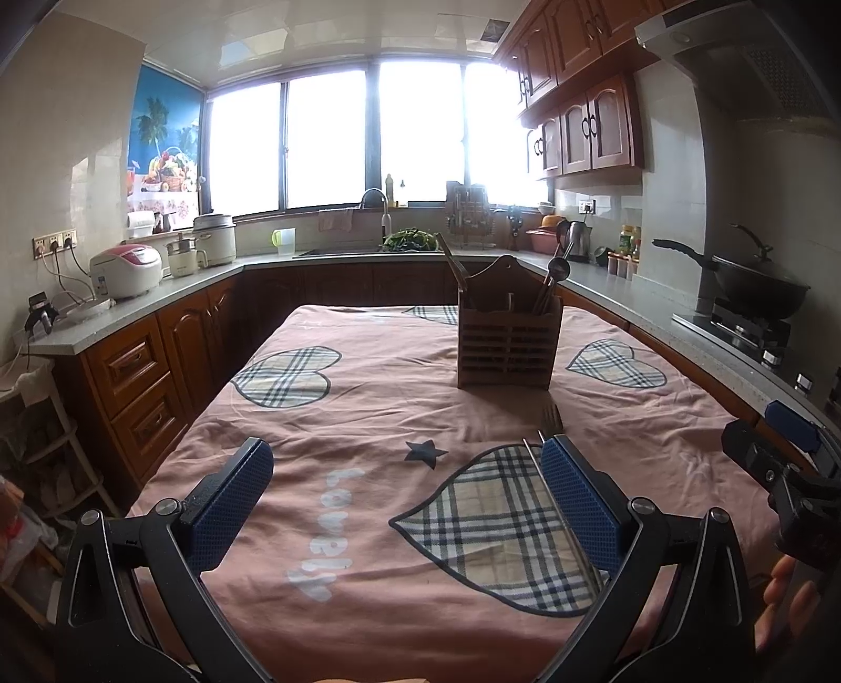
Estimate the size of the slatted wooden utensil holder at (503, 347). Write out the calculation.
Physical span: about 18.9 cm
Opposite edges: (508, 384), (512, 257)
Span in pixels = sqrt((512 - 508)^2 + (384 - 257)^2) = 127 px
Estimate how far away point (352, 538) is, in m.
0.227
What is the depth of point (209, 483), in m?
0.070
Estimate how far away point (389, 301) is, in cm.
163.1
